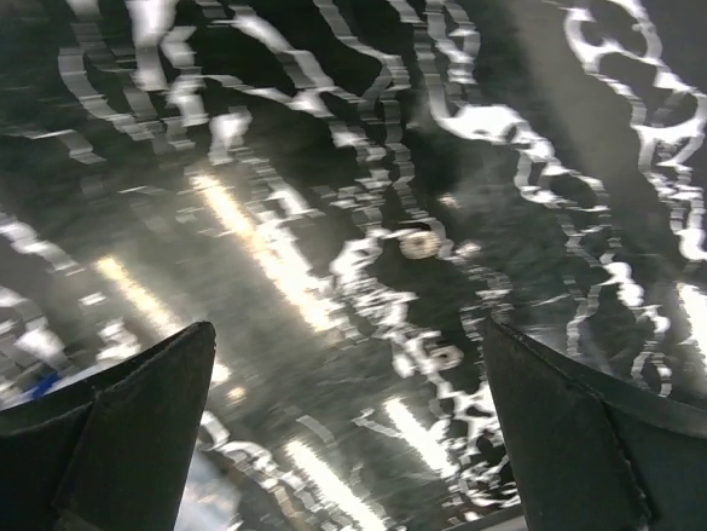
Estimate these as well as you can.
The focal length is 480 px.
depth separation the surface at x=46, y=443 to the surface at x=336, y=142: 5.0 inches
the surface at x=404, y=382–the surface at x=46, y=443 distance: 8.1 inches
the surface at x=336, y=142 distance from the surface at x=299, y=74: 1.2 inches
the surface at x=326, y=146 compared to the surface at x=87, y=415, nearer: the surface at x=87, y=415
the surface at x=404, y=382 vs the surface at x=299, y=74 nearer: the surface at x=299, y=74
